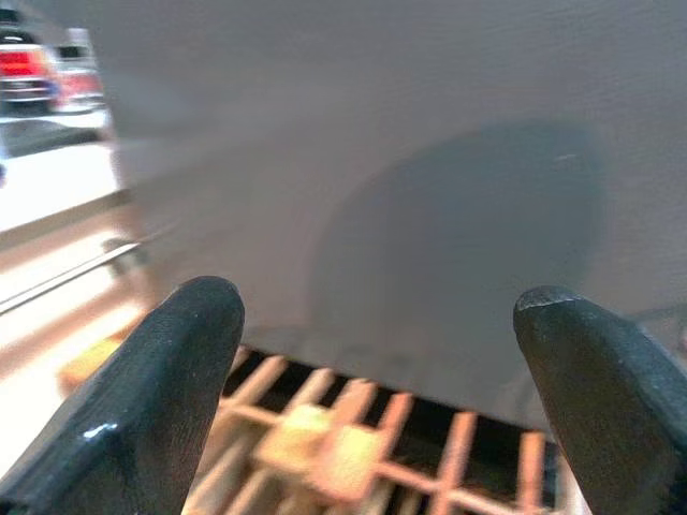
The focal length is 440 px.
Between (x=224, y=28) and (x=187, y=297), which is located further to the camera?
(x=224, y=28)

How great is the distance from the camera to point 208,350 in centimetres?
7.9

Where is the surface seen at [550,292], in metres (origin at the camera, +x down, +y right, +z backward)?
(0.007, 0.044, -0.094)

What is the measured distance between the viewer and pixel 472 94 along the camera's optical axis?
214 millimetres

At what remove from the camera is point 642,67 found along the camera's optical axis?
18.3cm

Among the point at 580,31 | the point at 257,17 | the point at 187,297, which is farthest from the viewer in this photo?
the point at 257,17

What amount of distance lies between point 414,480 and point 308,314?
134 millimetres

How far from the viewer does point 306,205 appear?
0.936 feet

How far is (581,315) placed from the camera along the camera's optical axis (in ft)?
0.264

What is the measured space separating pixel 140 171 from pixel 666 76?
0.335 m

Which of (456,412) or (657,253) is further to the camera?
(456,412)

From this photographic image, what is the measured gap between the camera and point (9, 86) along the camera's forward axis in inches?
23.99

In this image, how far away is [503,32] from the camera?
0.644 ft

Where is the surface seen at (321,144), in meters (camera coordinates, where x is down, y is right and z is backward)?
(-0.069, -0.016, -0.260)

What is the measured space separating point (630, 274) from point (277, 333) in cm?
24.8

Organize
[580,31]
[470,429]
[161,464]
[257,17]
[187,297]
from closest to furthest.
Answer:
[161,464] < [187,297] < [580,31] < [257,17] < [470,429]

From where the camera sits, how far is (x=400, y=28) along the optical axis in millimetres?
213

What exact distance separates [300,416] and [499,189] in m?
0.202

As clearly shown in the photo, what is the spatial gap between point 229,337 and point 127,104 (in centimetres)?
28.6

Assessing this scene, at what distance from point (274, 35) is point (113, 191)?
22.1 centimetres

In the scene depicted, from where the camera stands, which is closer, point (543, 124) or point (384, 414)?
point (543, 124)

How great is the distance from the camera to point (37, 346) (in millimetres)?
343

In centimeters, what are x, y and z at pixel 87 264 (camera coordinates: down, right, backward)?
(0.4, -22.0, -36.4)
